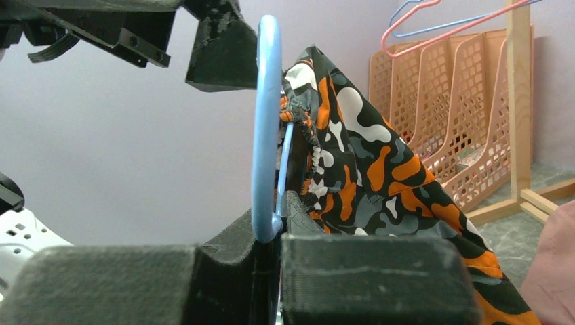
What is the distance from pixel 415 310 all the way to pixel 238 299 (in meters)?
0.034

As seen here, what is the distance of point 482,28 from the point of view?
598 millimetres

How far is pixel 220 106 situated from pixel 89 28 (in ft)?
1.630

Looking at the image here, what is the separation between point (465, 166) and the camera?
0.606 m

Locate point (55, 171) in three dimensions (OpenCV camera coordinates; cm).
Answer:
(-44.9, 2.0, 54.9)

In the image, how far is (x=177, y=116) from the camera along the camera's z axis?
61.1 cm

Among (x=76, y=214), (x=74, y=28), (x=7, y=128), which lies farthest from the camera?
(x=76, y=214)

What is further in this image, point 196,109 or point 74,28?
point 196,109

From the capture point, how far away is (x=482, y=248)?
0.266 meters

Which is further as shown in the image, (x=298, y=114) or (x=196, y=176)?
(x=196, y=176)

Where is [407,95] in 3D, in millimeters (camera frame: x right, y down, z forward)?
(292, -167, 748)

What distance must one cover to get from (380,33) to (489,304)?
26.91 inches

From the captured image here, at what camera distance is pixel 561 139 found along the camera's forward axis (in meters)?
0.549

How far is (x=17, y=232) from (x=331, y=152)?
1.154 feet

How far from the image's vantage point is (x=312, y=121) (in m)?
0.203

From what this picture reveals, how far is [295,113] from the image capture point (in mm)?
186

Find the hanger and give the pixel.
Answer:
[266, 122]

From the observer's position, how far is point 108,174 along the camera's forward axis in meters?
0.586
